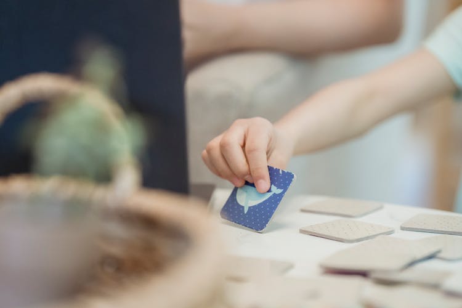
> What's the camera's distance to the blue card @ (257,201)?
~65.4 cm
